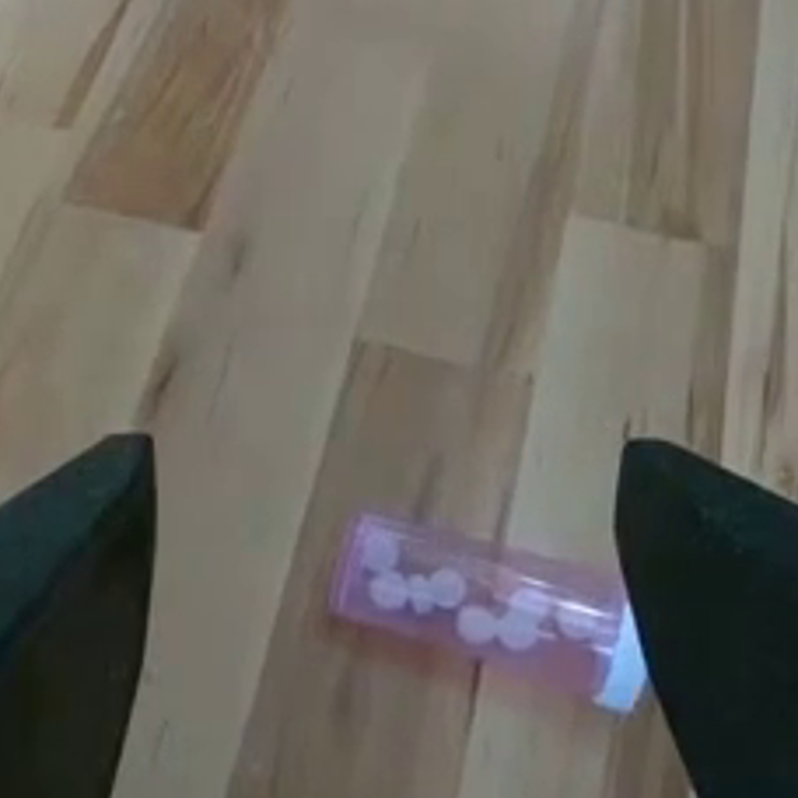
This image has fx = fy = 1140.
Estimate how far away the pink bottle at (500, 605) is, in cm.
24.4
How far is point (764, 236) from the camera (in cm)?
29.0
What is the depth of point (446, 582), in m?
0.24
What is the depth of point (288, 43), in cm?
32.0
